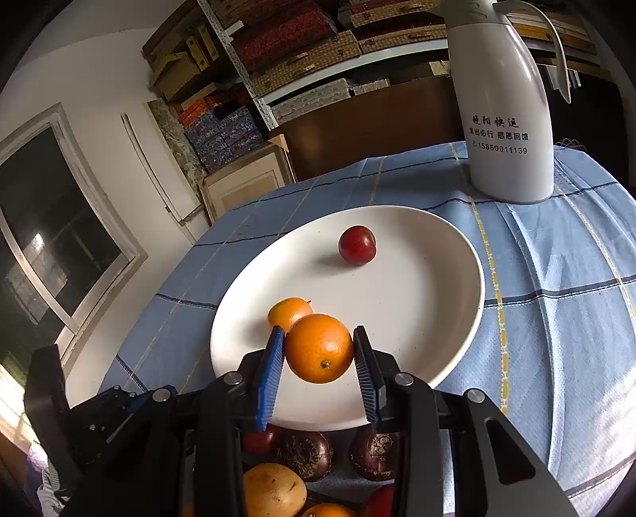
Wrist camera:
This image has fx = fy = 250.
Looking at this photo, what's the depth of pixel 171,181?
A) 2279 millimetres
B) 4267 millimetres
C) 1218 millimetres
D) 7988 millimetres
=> C)
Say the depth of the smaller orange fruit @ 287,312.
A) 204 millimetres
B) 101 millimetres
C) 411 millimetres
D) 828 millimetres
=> A)
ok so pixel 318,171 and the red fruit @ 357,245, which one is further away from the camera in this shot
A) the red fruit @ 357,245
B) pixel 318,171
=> B)
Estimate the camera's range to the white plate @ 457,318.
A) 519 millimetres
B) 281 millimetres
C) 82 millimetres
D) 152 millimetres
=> D)
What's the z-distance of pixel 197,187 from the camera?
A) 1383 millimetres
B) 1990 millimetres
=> A)
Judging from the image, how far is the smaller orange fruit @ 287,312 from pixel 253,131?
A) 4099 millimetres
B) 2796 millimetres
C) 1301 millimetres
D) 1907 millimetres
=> C)
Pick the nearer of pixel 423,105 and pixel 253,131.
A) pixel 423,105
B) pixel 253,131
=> A)
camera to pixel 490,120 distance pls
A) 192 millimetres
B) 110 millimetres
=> A)
